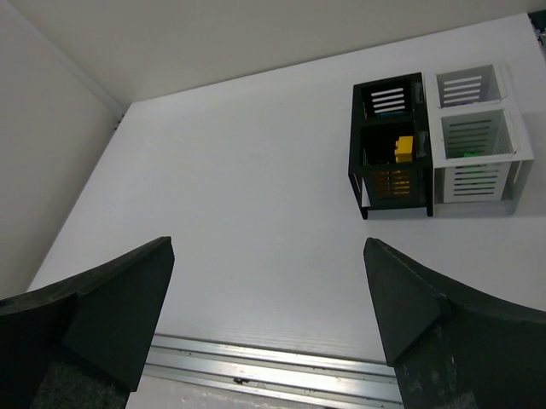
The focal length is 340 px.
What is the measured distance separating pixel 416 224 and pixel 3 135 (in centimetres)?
96.8

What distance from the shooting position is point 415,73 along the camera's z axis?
1.701 ft

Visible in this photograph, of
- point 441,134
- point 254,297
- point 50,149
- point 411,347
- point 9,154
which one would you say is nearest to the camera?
point 411,347

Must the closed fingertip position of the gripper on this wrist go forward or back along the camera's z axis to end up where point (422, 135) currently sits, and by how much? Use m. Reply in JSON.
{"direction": "forward", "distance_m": 0.302}

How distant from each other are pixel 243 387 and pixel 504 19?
86.2cm

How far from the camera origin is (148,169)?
0.863 m

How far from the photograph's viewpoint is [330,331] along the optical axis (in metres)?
0.486

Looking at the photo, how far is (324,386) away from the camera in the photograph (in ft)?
1.481

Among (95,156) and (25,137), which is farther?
(95,156)

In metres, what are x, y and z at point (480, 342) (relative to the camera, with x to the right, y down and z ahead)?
(0.038, 0.027, 0.063)

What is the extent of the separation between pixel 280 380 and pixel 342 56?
0.723 m

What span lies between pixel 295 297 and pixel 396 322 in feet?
1.438

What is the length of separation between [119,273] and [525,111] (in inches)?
26.47

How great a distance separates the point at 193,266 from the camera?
0.642 m

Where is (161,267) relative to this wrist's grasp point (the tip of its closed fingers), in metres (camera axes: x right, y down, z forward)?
(-0.043, 0.008, -0.013)

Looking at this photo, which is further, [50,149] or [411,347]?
[50,149]

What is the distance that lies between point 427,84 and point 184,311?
547mm

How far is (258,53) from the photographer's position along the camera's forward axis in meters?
0.878

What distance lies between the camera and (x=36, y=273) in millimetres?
854

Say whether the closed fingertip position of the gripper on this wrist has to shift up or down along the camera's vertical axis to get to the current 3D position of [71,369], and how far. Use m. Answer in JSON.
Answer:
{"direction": "down", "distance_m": 0.021}

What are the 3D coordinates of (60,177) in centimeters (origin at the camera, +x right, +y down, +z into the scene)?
(-62.0, -6.9, 93.6)

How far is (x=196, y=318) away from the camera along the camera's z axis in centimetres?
57.9

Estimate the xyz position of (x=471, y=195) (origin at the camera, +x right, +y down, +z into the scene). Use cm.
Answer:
(26.7, -0.9, 46.6)

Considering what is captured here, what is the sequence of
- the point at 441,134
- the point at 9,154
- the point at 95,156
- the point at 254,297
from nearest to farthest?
the point at 441,134, the point at 254,297, the point at 9,154, the point at 95,156

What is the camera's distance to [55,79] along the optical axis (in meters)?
0.950

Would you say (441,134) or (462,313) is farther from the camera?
(441,134)

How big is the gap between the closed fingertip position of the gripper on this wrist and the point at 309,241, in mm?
436
